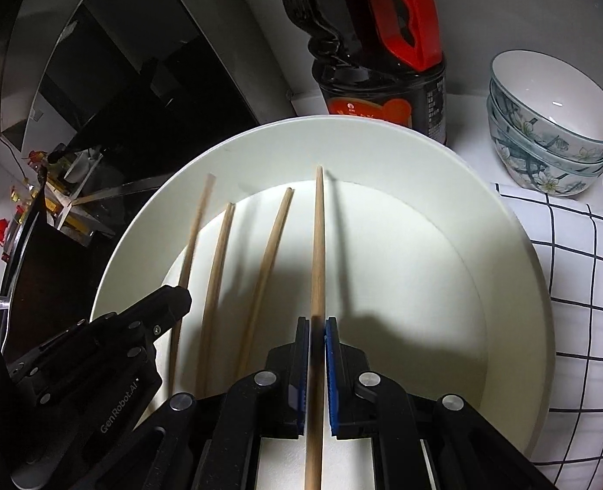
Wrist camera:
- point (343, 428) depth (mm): 59
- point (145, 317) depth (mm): 122
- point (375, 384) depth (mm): 69
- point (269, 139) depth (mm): 187
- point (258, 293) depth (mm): 180
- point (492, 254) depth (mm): 107
